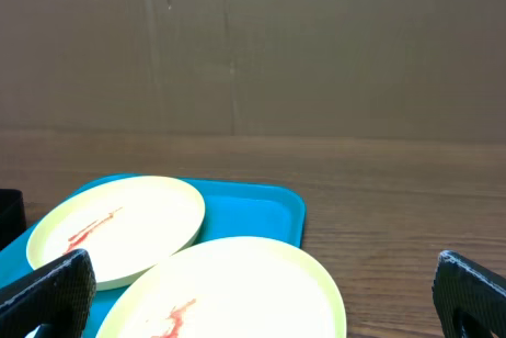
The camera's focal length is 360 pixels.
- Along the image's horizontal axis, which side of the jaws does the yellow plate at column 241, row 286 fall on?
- left
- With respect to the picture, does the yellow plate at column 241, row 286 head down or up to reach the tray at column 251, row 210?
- up
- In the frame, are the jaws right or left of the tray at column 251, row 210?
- right
